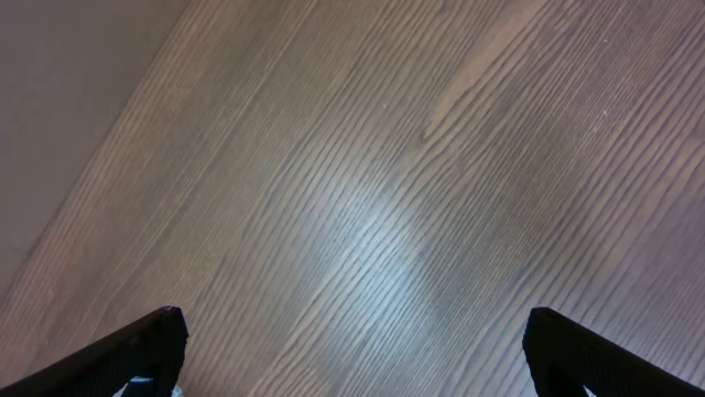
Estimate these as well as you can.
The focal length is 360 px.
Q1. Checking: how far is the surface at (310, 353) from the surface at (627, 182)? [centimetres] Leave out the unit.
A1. 37.2

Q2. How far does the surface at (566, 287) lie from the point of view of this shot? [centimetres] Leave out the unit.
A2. 34.8

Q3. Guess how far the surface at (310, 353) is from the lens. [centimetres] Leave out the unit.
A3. 39.8

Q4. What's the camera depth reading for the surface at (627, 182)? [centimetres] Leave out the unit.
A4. 34.6

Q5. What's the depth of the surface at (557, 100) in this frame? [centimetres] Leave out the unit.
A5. 36.8

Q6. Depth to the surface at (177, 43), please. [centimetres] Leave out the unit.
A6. 48.5

